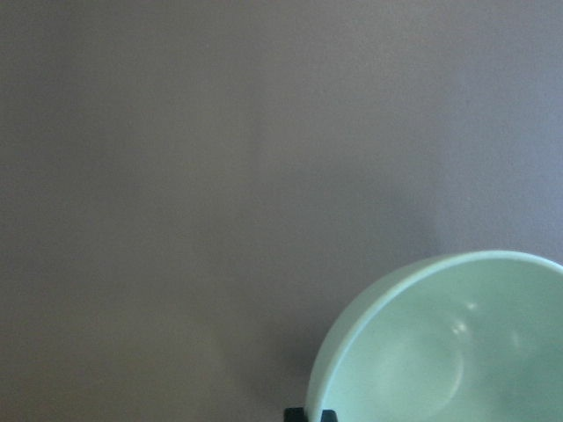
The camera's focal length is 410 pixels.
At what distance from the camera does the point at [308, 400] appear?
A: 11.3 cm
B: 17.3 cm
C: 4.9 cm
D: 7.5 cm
B
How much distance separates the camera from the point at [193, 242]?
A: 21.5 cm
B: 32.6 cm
A
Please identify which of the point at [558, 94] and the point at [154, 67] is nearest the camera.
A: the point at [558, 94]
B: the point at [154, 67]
B
